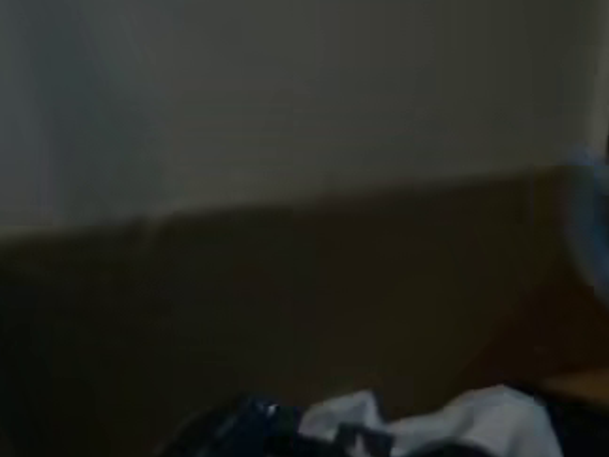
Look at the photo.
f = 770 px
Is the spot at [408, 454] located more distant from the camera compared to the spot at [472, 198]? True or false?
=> False
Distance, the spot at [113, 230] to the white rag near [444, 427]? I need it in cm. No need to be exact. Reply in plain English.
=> Going straight from the spot at [113, 230] to the white rag near [444, 427] covers 22 centimetres.
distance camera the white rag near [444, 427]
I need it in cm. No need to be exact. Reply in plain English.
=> The depth of the white rag near [444, 427] is 44 centimetres.
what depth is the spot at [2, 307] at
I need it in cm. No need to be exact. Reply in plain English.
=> In camera coordinates, the spot at [2, 307] has a depth of 42 centimetres.
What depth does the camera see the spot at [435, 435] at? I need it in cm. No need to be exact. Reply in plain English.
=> The distance between the lens and the spot at [435, 435] is 43 centimetres.
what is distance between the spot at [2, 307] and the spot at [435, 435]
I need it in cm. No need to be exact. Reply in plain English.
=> The segment joining the spot at [2, 307] and the spot at [435, 435] has a length of 24 centimetres.
